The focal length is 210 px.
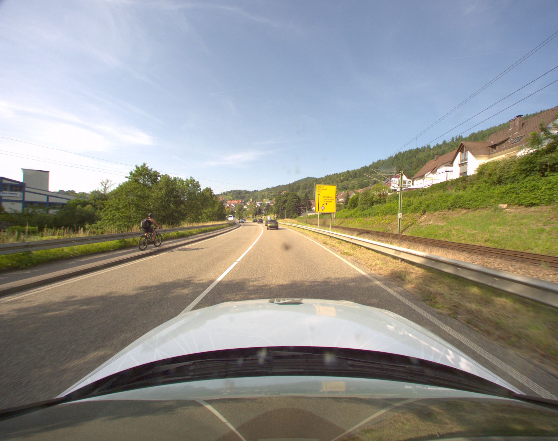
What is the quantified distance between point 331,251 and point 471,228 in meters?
14.8

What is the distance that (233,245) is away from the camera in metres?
13.0

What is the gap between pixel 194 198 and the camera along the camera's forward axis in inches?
1760

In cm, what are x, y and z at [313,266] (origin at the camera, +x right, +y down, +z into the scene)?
(99, 152, 673)

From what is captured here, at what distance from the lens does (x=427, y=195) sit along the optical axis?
1292 inches

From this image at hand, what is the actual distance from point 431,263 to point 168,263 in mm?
8122

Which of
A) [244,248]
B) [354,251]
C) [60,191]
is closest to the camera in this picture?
[354,251]

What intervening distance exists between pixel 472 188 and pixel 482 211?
8256 mm

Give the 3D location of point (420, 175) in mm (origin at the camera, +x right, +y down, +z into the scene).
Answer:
(34290, -10813, 52203)

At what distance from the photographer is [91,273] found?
21.0 ft

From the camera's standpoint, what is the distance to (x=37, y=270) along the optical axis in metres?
6.03

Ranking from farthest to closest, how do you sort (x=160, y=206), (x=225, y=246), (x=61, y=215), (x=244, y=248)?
(x=61, y=215) > (x=160, y=206) > (x=225, y=246) > (x=244, y=248)

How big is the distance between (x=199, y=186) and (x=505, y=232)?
1961 inches

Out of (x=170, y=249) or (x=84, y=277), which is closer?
(x=84, y=277)

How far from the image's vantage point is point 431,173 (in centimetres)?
4988

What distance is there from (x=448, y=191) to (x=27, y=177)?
10877cm

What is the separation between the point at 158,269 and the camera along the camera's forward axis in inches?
263

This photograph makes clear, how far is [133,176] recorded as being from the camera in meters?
39.0

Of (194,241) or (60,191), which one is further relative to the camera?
(60,191)

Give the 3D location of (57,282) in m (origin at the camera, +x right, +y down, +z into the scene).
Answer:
(-5.89, 1.63, 5.47)

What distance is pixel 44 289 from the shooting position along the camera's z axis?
192 inches

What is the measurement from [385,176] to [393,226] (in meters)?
9.59
